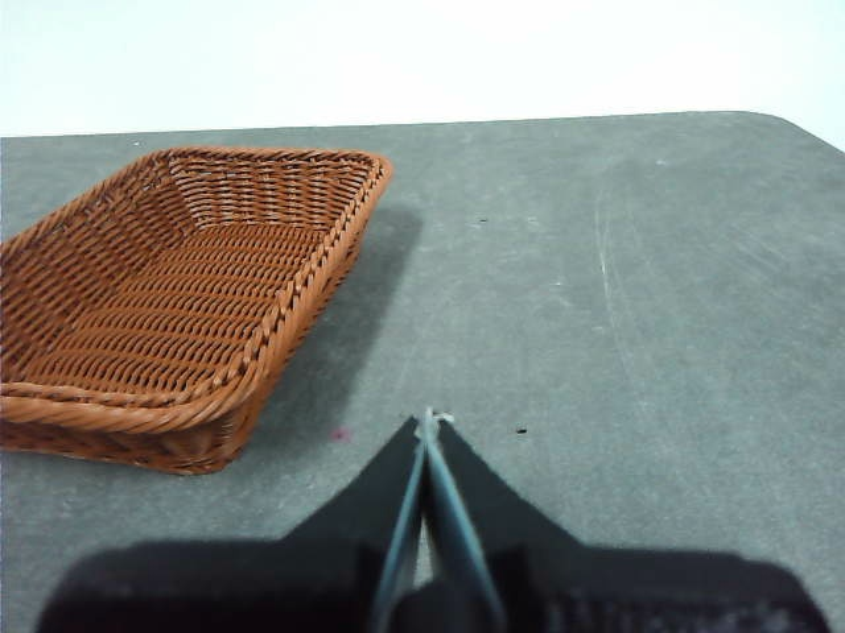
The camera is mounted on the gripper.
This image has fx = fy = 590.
how much do we shift the wrist sideways to center the fingers on the wicker basket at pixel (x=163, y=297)
[m]
Answer:
left by 0.169 m
Estimate the distance between the camera and the wicker basket. [m]
Answer:
about 0.376 m
